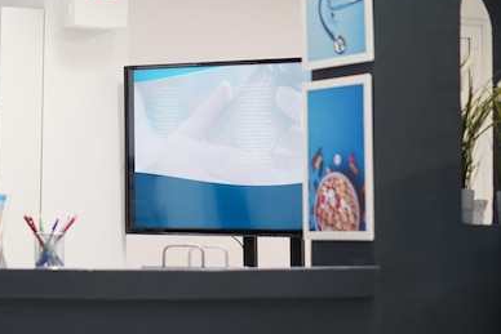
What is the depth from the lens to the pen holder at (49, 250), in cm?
445.3
